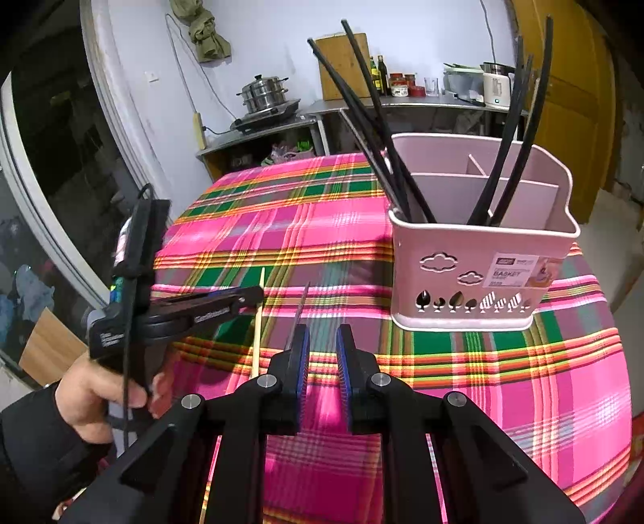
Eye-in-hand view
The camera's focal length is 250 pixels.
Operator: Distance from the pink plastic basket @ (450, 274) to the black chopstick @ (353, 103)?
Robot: about 5.1 inches
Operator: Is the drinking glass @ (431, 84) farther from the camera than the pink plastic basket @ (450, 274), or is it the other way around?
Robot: the drinking glass
